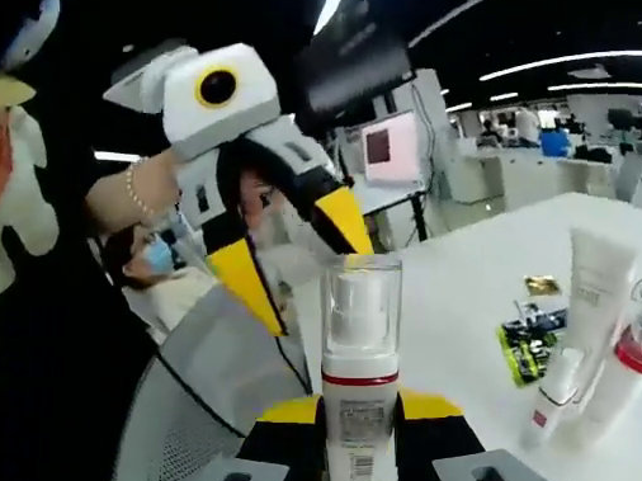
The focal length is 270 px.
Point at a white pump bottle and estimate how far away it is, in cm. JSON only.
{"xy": [360, 390], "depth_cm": 9.1}
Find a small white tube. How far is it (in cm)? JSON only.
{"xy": [555, 396], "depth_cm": 14.6}
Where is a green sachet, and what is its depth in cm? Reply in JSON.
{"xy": [523, 339], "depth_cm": 31.0}
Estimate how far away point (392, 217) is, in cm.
199.3
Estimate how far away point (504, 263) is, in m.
0.51
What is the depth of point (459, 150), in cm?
320.6
